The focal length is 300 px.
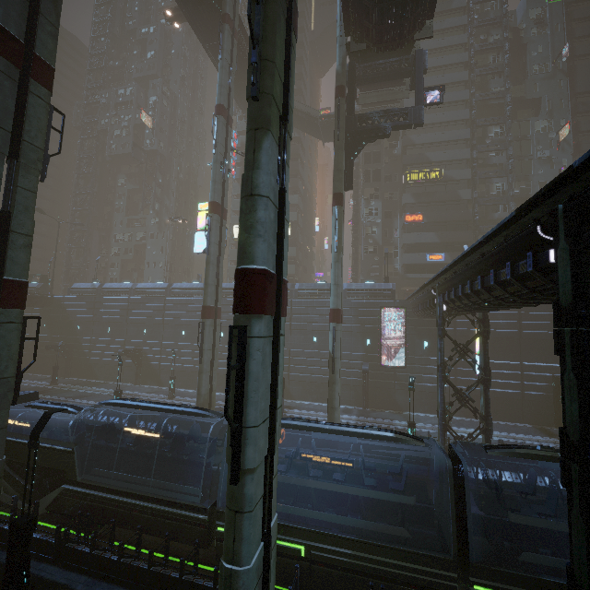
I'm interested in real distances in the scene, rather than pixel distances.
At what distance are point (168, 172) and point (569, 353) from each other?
67.5 meters

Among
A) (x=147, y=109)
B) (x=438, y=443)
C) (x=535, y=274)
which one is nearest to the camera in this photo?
(x=535, y=274)

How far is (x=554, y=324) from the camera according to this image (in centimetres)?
718

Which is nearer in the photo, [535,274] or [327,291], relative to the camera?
[535,274]

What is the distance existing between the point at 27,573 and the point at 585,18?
80550mm

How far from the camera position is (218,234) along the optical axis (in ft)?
84.9

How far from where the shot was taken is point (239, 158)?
53312 mm

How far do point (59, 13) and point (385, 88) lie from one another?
3158 centimetres

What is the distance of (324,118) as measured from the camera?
43062 millimetres

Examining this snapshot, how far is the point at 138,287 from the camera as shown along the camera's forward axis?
42.4m

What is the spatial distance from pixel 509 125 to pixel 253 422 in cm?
5398

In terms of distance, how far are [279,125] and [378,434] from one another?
423 inches

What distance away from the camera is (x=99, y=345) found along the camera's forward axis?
1671 inches

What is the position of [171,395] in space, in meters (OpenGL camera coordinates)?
(-14.03, -11.32, -33.38)

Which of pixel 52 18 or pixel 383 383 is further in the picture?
pixel 383 383

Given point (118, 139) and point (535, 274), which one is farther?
point (118, 139)

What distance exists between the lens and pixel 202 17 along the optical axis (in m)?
31.5

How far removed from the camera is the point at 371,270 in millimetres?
44938

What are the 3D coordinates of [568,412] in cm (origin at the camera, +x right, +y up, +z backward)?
(624, -268, -674)

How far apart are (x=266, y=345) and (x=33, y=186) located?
1203 cm

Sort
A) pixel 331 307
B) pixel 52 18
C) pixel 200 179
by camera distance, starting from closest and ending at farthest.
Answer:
pixel 52 18 < pixel 331 307 < pixel 200 179

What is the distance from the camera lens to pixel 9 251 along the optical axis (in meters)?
10.9

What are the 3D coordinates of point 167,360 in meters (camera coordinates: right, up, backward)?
(-17.06, -8.80, -39.41)
